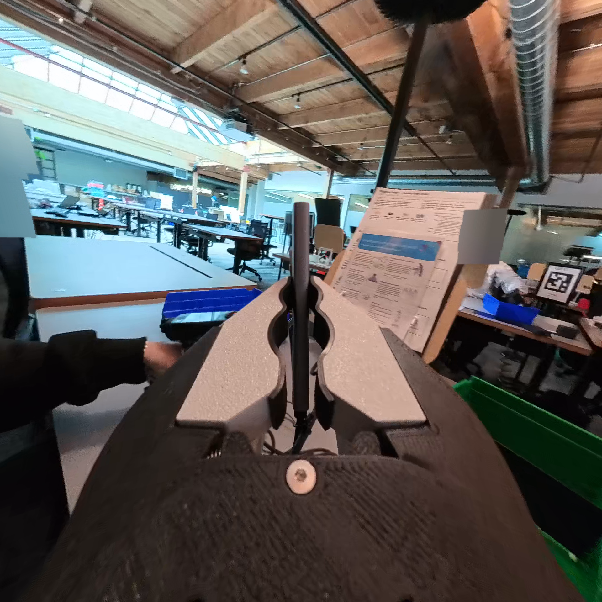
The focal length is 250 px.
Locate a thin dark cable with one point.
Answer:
(303,430)

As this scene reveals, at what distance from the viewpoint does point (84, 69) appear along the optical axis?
4458 mm

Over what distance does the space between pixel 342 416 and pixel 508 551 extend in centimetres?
3.7

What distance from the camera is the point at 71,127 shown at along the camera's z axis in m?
4.843

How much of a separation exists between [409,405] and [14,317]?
1.587 metres

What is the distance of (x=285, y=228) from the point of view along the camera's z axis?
11.910 ft

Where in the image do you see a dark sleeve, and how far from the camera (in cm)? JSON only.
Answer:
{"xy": [65, 365], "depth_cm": 33.4}

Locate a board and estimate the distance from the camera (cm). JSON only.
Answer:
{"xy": [397, 260], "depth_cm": 64.4}

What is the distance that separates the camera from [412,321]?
0.572 m

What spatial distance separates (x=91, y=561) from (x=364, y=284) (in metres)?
0.663

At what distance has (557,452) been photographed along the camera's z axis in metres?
0.411

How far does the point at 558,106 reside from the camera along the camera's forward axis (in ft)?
12.188

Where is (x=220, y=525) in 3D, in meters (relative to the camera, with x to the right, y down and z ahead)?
(-0.014, 0.039, 0.043)

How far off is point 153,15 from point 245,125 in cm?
182.1

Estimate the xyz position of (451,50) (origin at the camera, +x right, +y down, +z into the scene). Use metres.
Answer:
(1.414, -2.347, 2.370)

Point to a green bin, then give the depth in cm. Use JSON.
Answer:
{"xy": [537, 433], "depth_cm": 43.0}

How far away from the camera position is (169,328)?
1.226 ft

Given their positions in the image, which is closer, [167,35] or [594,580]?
[594,580]

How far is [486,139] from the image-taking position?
3.755 metres

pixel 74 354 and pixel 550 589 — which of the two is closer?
pixel 550 589

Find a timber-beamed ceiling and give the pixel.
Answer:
(374, 107)

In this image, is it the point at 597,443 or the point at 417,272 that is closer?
the point at 597,443
